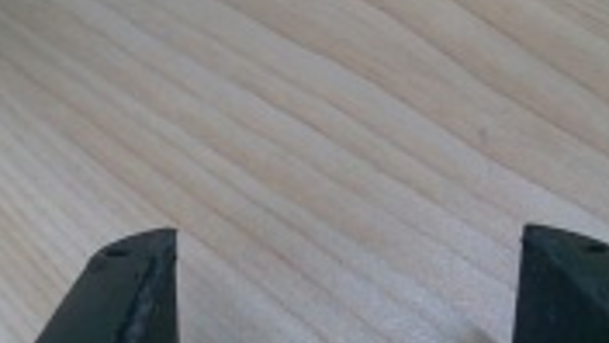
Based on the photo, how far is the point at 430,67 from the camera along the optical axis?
0.142 metres

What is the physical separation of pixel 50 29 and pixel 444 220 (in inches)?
3.28

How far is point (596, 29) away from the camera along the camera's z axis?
14.8cm

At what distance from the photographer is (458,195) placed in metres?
0.125

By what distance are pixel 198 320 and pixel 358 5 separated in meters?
0.073

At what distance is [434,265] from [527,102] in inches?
1.53

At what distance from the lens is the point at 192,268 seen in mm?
116

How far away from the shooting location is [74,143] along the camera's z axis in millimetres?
130

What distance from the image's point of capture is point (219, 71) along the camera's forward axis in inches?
5.53

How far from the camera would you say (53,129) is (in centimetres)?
13.2

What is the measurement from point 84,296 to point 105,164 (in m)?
0.056

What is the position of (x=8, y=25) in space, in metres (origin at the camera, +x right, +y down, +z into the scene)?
(-0.057, -0.028, 0.147)

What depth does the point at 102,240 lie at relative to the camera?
0.390 feet

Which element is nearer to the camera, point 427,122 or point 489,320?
point 489,320

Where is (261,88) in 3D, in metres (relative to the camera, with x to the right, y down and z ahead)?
(-0.008, -0.015, 0.138)

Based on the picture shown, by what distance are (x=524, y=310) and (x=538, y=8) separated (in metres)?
0.081

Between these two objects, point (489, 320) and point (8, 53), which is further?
point (8, 53)

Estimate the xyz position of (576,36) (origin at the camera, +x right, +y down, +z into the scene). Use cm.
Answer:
(5.2, -2.6, 14.7)

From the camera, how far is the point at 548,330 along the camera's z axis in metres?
0.083
